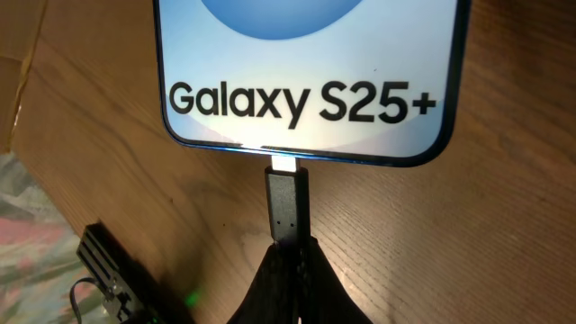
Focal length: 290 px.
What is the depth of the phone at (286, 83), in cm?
6.8
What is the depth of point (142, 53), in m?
0.429
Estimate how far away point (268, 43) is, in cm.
6.5
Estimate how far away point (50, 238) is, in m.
0.835
